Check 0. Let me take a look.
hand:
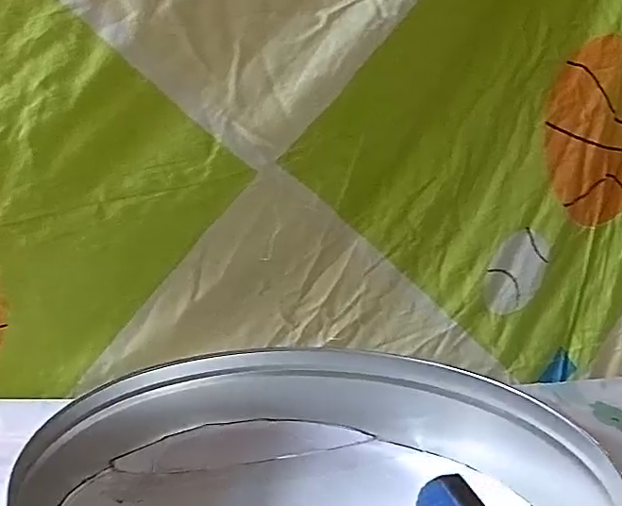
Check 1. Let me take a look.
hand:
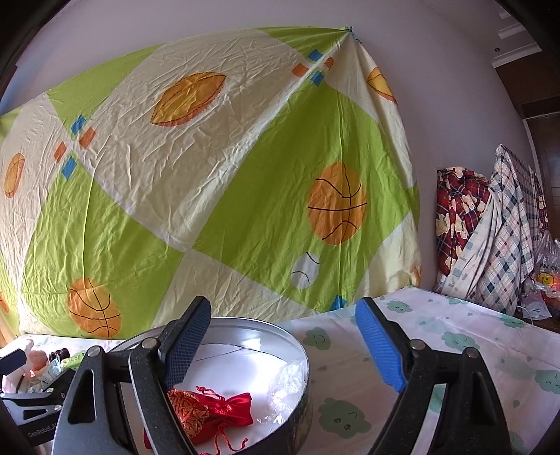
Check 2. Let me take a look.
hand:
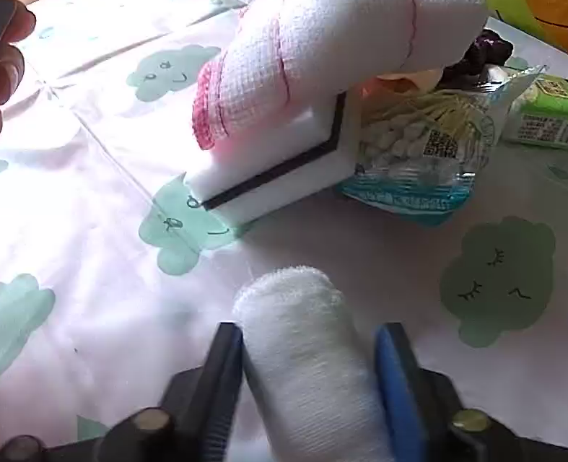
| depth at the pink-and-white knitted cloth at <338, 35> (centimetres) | 12.4 |
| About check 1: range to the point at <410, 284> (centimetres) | 46.4 |
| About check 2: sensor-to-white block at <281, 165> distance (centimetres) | 14.4 |
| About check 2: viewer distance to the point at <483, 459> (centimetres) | 6.4 |
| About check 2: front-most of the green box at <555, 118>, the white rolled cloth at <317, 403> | white rolled cloth |
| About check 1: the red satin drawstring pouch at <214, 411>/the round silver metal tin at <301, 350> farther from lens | round silver metal tin |
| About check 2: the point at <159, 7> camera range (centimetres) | 32.2 |
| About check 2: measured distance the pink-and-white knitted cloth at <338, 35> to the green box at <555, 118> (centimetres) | 14.4 |
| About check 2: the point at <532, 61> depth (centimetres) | 28.7 |
